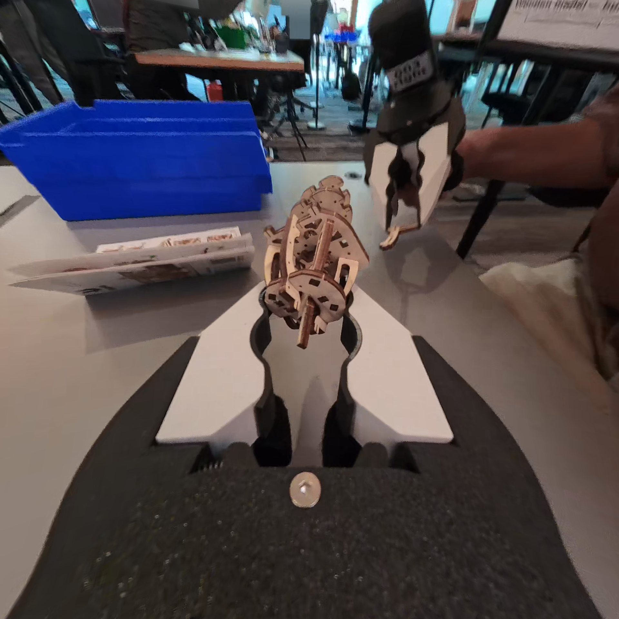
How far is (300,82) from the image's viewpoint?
9.828ft

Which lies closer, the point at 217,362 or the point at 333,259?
the point at 217,362

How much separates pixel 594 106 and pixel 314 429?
20.29 inches

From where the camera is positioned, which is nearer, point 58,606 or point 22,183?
point 58,606

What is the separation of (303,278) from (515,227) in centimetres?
220.4

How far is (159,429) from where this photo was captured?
6.4 cm

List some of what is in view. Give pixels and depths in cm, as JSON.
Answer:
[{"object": "partly built wooden model", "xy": [318, 240], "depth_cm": 11.0}, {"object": "grey table", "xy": [50, 351], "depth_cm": 21.1}, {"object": "blue bin", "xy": [140, 157], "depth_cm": 30.7}, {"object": "open instruction booklet", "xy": [150, 264], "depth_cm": 19.3}]

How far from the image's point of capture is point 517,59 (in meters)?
0.43

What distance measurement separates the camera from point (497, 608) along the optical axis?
37mm

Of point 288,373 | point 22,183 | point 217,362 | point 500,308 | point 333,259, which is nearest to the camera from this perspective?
point 217,362

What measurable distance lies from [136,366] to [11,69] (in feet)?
15.00

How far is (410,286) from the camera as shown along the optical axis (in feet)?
0.93

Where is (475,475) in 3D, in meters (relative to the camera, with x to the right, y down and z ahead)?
(0.036, 0.036, 0.056)

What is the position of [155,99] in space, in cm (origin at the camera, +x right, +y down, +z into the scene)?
(-98.6, -134.3, 166.1)

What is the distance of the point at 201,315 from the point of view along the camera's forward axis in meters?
0.24

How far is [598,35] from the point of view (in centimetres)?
36.2

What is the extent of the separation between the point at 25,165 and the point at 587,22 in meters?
0.75

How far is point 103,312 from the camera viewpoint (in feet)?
0.80
